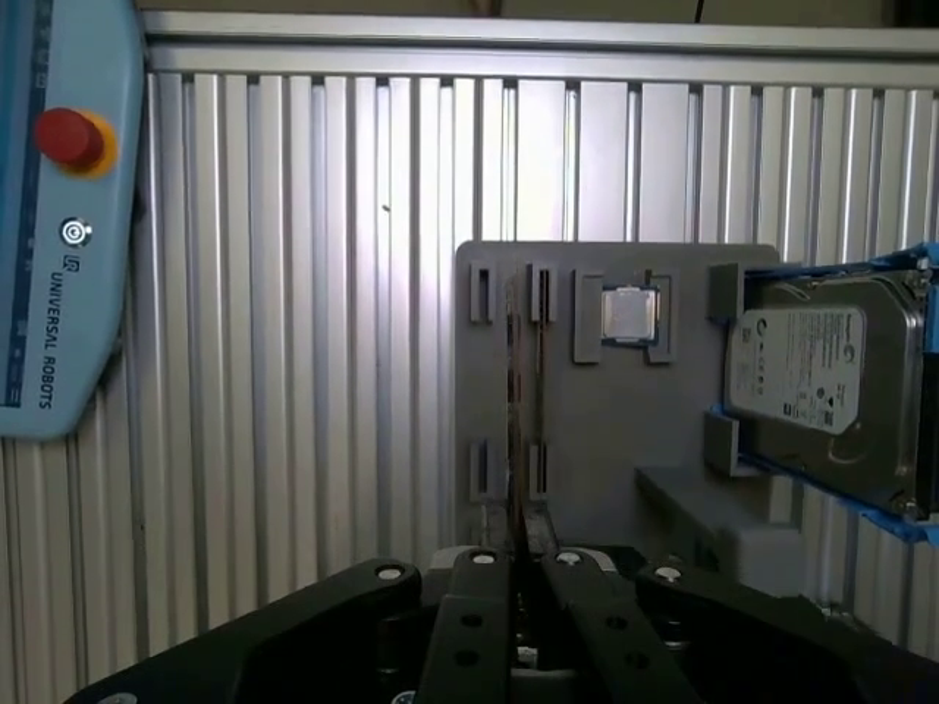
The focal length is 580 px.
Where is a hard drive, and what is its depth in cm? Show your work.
Pixel: (822, 382)
Edge pixels: (831, 267), (831, 489)
Span in the image = 489 - 267 = 222 px
Real span ≈ 10.3 cm
Depth = focal length * real span / span in the image = 580 * 10.3 / 222 = 26.9 cm
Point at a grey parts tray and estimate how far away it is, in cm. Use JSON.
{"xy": [615, 426], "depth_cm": 36.7}
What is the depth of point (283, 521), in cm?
37.5
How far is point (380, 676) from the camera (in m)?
0.109
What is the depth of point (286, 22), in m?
0.347
